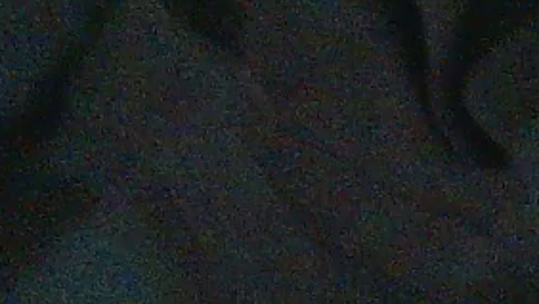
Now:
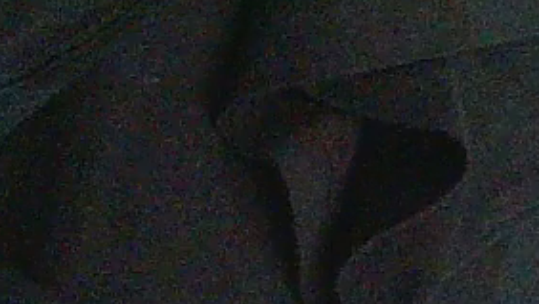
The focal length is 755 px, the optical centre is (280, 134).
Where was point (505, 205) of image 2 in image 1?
out of view
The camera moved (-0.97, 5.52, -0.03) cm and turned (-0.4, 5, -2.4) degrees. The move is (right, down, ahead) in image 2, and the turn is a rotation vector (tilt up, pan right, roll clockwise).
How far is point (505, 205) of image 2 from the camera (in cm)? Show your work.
Same point in image 1: out of view, so can't triangulate
Estimated depth ≈ 21.6 cm
